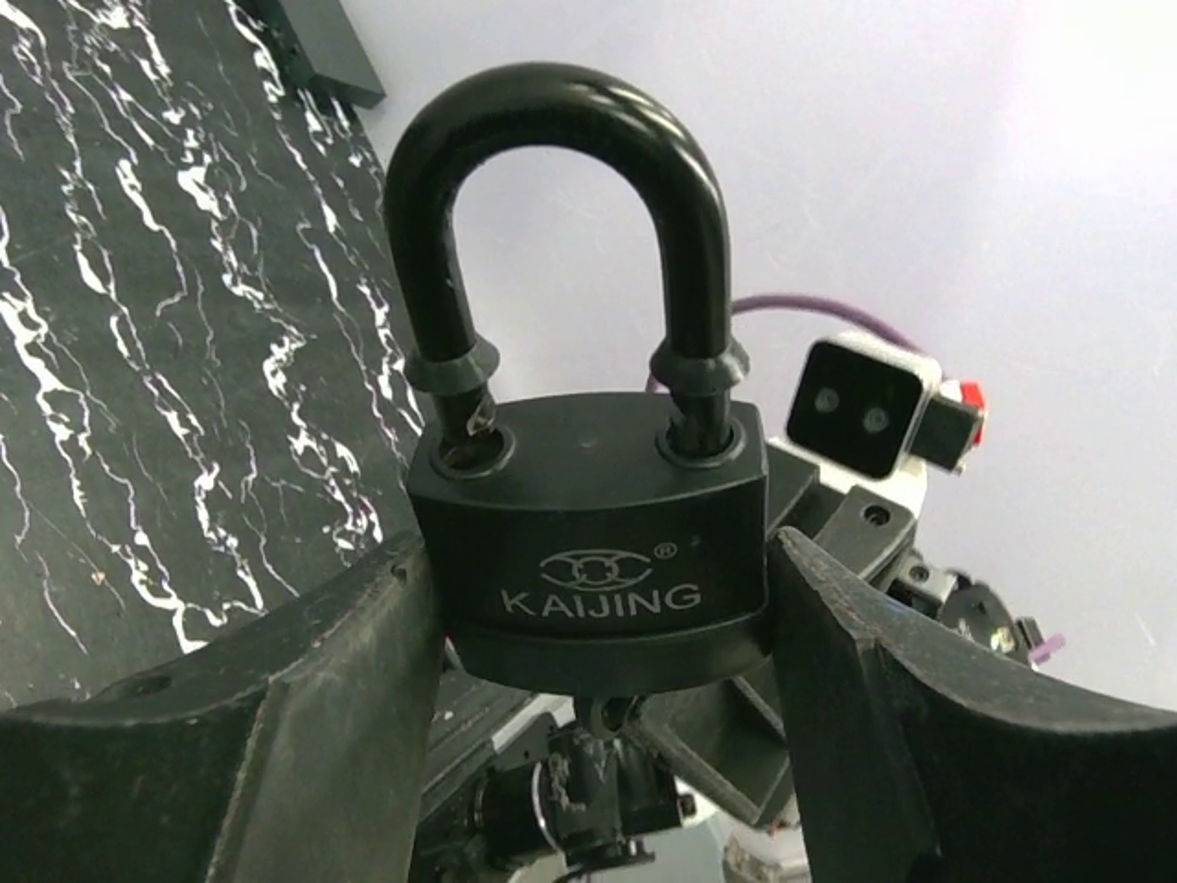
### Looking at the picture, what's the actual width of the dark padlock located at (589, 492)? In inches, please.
Roughly 1.7 inches.

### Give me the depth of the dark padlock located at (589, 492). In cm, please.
It's roughly 11.0 centimeters from the lens.

